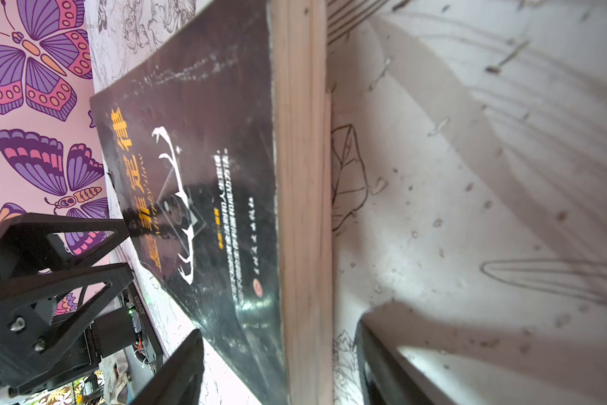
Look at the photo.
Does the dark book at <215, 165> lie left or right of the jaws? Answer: left
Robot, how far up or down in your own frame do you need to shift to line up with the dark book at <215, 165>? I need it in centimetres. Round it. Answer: up by 6 centimeters
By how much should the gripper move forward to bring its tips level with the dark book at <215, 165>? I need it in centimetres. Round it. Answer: approx. 2 centimeters
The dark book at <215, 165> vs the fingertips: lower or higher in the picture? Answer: higher
